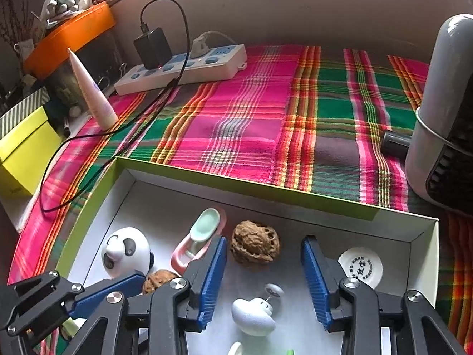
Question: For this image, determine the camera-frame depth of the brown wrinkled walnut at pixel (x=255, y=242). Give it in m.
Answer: 0.11

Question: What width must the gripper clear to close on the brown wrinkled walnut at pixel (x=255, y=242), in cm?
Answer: 3

